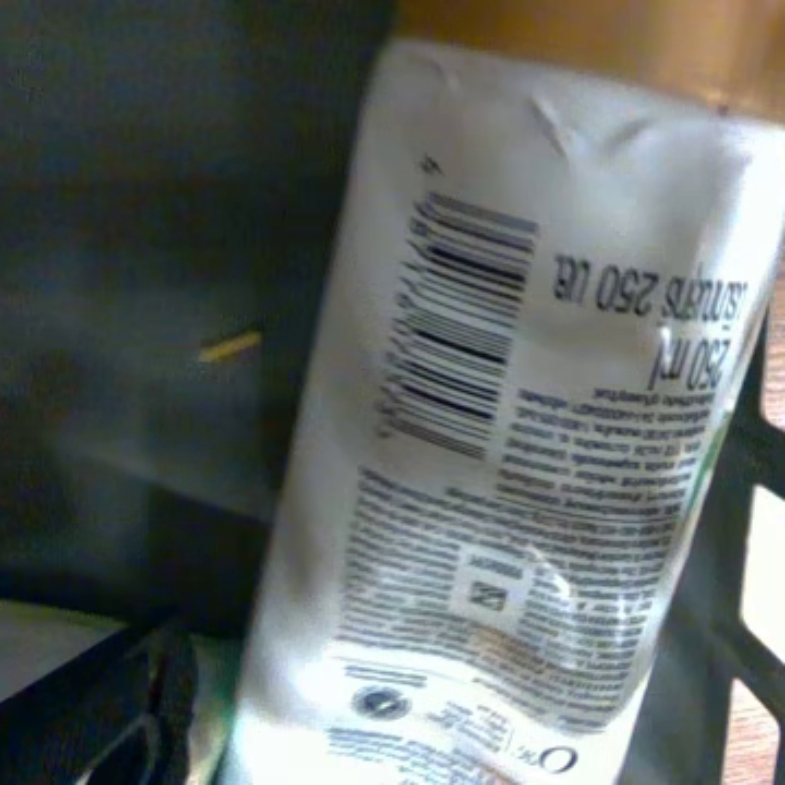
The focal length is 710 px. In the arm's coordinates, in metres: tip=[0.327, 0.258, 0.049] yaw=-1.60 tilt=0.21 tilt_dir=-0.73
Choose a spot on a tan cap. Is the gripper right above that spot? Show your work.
Tan cap: at (742, 55)
Spot straight below the gripper: (491, 644)
Error right in the image ≈ 0.021 m
Error up in the image ≈ 0.072 m
Image right, in the arm's axes = (cos(yaw), sin(yaw)) = (cos(-1.60), sin(-1.60)) = (-0.029, -1.000)
Image up, in the arm's axes = (-sin(yaw), cos(yaw)) = (1.000, -0.029)
Move = error right · image right + error up · image up = 0.021 · (-0.029, -1.000) + 0.072 · (1.000, -0.029) = (0.071, -0.023) m
Goal = tip + move = (0.327, 0.258) + (0.071, -0.023) = (0.398, 0.235) m
Length of the move = √(0.071² + (-0.023)²) = 0.075 m
Lined up (within 0.02 m)? 0.075 ≥ 0.02, so no
